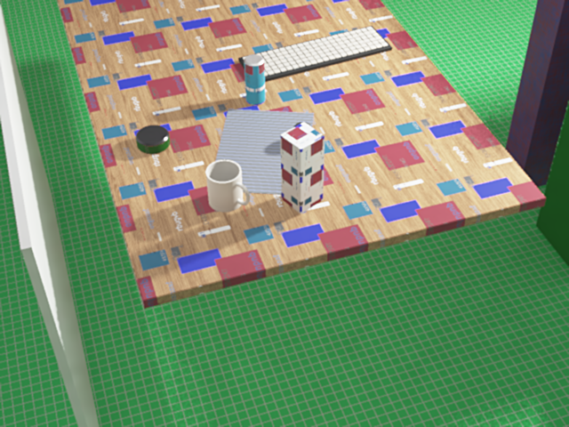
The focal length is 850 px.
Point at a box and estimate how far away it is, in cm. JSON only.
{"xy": [302, 167], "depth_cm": 189.4}
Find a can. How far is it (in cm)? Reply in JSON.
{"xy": [153, 139], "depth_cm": 214.5}
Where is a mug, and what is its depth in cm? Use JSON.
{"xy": [226, 191], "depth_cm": 195.2}
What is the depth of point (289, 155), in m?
1.902
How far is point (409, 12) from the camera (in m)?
4.473
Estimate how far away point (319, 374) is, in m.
2.801
